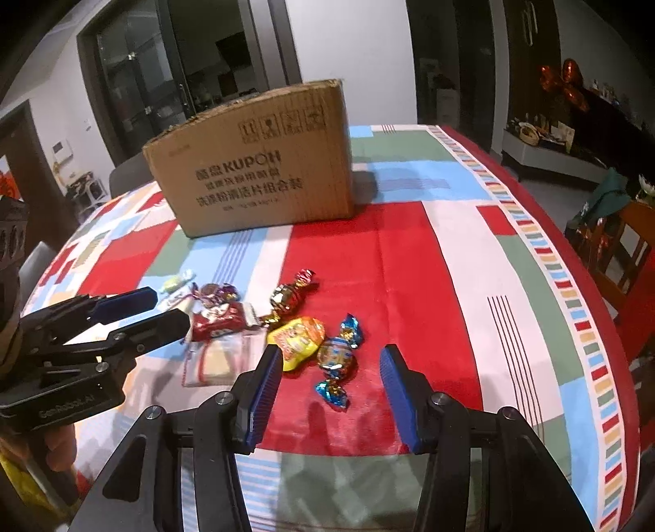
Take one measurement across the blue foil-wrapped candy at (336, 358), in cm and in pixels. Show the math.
Actual span ≈ 2.6 cm
Endpoints: (316, 354), (354, 363)
Span in the image = √((354 − 316)² + (363 − 354)²) = 39 px
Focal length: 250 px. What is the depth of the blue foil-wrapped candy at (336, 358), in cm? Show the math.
Distance = focal length × actual span ÷ span in the image = 250 × 2.6 ÷ 39 = 16.7 cm
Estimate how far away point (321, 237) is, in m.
0.268
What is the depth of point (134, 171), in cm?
69.0
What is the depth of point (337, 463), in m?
0.126
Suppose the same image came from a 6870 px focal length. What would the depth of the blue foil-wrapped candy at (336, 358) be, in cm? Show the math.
Distance = focal length × actual span ÷ span in the image = 6870 × 2.6 ÷ 39 = 458.0 cm
